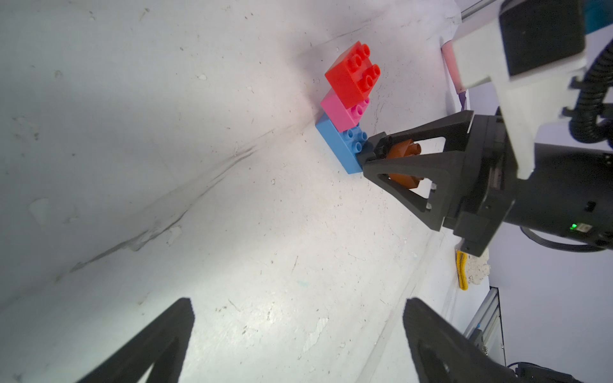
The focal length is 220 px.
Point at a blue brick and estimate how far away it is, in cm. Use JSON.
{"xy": [345, 142], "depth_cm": 20.4}
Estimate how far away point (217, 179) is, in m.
0.146
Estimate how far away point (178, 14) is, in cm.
13.9
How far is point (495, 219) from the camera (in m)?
0.149
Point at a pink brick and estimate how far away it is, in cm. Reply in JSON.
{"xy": [345, 118], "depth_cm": 18.1}
